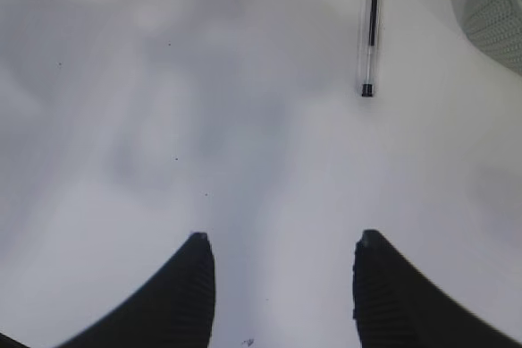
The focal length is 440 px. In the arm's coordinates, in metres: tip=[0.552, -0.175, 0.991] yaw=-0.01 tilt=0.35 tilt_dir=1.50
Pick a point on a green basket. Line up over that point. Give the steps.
Green basket: pixel (513, 21)
Where the gripper would land: (271, 165)
Offset right in the picture ~ 0.135 m
Offset up in the picture ~ 0.088 m
Picture right, in the arm's axes = (cos(yaw), sin(yaw)) = (cos(-0.01), sin(-0.01)) = (1.000, -0.010)
Picture up, in the arm's axes = (-sin(yaw), cos(yaw)) = (0.010, 1.000)
Move = offset right * picture right + offset up * picture up = 0.135 * (1.000, -0.010) + 0.088 * (0.010, 1.000) = (0.136, 0.087) m
New position = tip + move = (0.552, -0.175) + (0.136, 0.087) = (0.688, -0.088) m
Distance to move = sqrt(0.136**2 + 0.087**2) = 0.161 m
Lined up before moving (within 0.02 m)? 0.161 >= 0.02, so no
